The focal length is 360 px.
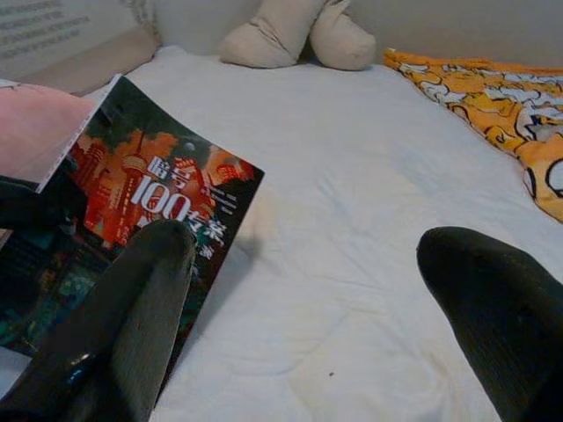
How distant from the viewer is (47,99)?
391mm

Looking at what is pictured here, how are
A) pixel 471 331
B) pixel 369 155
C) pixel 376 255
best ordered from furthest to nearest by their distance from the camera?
1. pixel 369 155
2. pixel 376 255
3. pixel 471 331

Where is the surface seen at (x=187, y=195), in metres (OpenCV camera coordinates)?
(-0.077, -0.013, 0.294)

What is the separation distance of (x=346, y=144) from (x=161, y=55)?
0.797 m

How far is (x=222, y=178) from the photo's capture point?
0.305m

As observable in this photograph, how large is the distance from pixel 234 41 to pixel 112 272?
1122 millimetres

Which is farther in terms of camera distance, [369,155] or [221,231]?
[369,155]

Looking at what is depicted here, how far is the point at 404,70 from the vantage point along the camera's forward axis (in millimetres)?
1090

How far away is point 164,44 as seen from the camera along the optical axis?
1250 mm

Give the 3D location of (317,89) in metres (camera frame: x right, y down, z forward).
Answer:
(0.091, -0.307, 0.903)

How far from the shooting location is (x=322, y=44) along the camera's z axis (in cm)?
107.9

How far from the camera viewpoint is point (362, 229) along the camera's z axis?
1.395ft

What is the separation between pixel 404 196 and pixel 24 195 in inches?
16.90

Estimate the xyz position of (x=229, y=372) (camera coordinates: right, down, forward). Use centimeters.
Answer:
(-3.9, 11.9, 26.6)

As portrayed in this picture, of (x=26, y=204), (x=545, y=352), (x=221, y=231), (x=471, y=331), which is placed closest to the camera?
(x=545, y=352)

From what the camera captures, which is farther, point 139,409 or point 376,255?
point 376,255

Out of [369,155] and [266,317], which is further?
[369,155]

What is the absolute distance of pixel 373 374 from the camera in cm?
27.3

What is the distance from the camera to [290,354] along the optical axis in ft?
0.921

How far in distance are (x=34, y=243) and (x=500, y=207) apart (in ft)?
1.729

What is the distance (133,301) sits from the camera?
0.214ft

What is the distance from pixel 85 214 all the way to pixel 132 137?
0.219 ft

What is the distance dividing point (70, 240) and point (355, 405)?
0.235 meters
